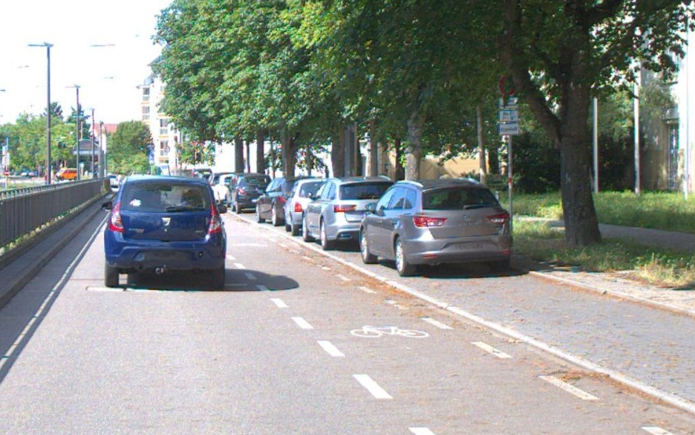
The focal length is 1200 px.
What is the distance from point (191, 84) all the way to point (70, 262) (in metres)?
45.7

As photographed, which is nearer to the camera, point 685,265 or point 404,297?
point 404,297

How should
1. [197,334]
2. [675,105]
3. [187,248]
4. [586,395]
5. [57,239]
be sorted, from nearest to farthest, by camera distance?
[586,395], [197,334], [187,248], [57,239], [675,105]

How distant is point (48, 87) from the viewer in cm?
3093

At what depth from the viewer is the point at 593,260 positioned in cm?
1937

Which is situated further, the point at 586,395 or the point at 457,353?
the point at 457,353

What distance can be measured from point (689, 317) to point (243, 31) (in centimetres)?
3578

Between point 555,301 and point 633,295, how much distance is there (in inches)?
38.2

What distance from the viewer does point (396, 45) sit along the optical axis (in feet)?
76.2

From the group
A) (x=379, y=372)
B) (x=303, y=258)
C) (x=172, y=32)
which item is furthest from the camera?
(x=172, y=32)

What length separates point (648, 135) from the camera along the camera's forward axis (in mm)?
61163

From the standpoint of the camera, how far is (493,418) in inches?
317

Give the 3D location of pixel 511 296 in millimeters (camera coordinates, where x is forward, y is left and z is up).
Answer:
(15673, -2079, -953)

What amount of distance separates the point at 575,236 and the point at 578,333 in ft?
35.2

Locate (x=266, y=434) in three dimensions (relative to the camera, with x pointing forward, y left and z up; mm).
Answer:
(7341, 494, -1258)

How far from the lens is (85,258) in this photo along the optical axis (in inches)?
841

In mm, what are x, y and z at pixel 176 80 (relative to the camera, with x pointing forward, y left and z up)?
(76104, 10942, 8339)

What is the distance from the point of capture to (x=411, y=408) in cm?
828

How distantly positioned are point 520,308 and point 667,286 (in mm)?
2511

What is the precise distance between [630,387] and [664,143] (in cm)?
5268

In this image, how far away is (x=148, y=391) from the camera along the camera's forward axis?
8650mm

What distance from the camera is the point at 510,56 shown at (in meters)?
22.3

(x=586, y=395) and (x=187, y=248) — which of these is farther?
(x=187, y=248)
